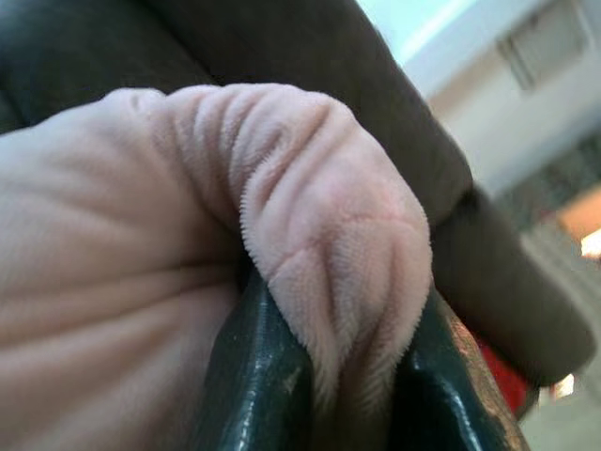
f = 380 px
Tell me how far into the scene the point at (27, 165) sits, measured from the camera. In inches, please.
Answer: 3.2 inches
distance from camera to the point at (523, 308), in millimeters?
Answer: 888 millimeters
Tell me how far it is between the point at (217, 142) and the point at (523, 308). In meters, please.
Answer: 0.990 meters
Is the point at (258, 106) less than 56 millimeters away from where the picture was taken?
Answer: no
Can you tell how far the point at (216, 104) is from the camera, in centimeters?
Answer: 8.8 centimeters
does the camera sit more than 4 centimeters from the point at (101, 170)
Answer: yes
